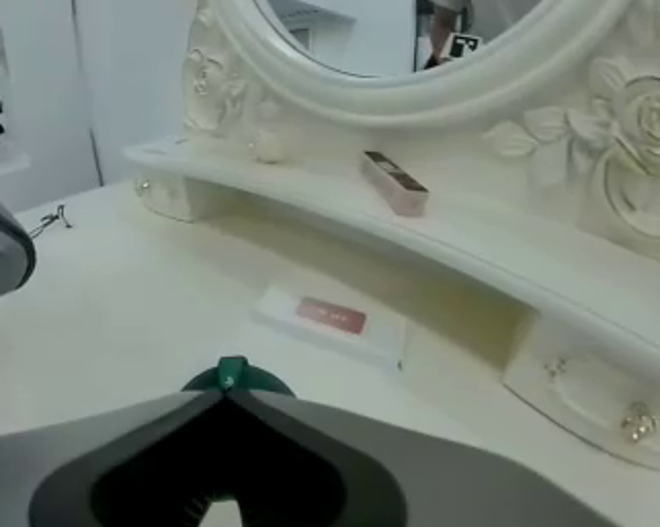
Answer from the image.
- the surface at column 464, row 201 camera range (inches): 11.1
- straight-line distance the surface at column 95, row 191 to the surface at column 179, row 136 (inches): 8.6
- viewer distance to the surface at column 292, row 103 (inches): 13.6
